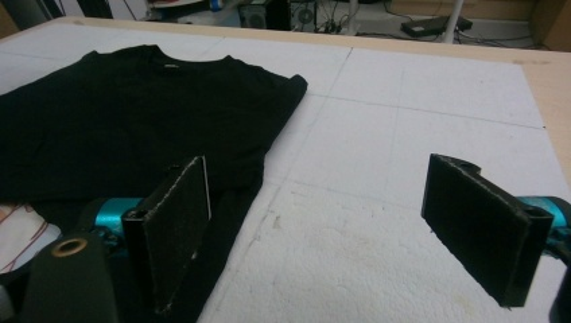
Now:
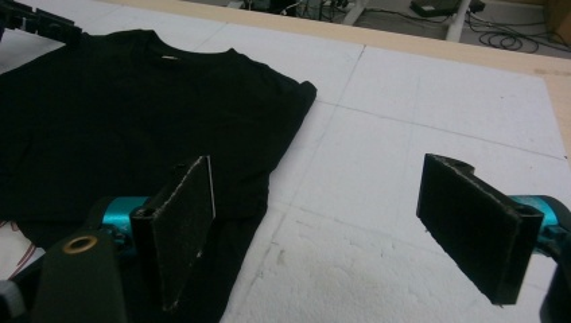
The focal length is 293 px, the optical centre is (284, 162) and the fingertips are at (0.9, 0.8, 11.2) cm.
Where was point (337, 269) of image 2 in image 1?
[330, 230]
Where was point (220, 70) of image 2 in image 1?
[218, 73]
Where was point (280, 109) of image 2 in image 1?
[273, 100]
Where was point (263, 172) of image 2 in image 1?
[257, 150]
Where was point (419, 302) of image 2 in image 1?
[409, 252]
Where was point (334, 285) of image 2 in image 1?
[328, 243]
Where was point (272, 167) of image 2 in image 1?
[267, 149]
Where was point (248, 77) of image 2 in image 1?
[244, 77]
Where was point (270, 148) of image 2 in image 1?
[264, 132]
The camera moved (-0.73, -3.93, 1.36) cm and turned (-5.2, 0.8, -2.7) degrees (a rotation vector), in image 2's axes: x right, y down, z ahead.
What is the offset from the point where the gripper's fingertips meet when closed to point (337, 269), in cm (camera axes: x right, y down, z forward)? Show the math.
Match in image 1: (330, 230)
Lens distortion: small
With the camera's turn undone = (330, 230) rotated by (5.2, -0.8, 2.7) degrees = (323, 204)
Parallax in y = 204 - 269 = -65 px
Pixels from centre = 204 - 162 = 42 px
Depth = (focal length · move down - pixels from centre · move ahead) / parallax = (293 · (-3.93) - 42 · 1.36) / (-65) = (-1151.49 - 57.12) / (-65) = -1208.61 / (-65) = 18.6 cm
Right of the camera = (x - centre x) · depth / focal length = (337 - 284) · 18.6 / 293 = 3.4 cm
Down from the camera = (y - centre y) · depth / focal length = (269 - 162) · 18.6 / 293 = 6.8 cm
Offset = (right, down, depth) - fingertips = (3.4, 6.8, 18.6) - (0.9, 0.8, 11.2) = (2.5, 6.0, 7.4) cm
Is that point where the fingertips would close? no
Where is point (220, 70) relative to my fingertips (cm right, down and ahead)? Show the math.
Match in image 1: (218, 73)
Lens distortion: small
With the camera's turn undone = (218, 73) rotated by (5.2, -0.8, 2.7) degrees = (216, 39)
Parallax in y = 39 - 70 = -31 px
Pixels from centre = 39 - 162 = -123 px
Depth = (focal length · move down - pixels from centre · move ahead) / parallax = (293 · (-3.93) - (-123) · 1.36) / (-31) = (-1151.49 - (-167.28)) / (-31) = -984.21 / (-31) = 31.7 cm
Right of the camera = (x - centre x) · depth / focal length = (220 - 284) · 31.7 / 293 = -6.9 cm
Down from the camera = (y - centre y) · depth / focal length = (70 - 162) · 31.7 / 293 = -10.0 cm
Offset = (right, down, depth) - fingertips = (-6.9, -10.0, 31.7) - (0.9, 0.8, 11.2) = (-7.8, -10.8, 20.5) cm
Is that point where the fingertips would close? no
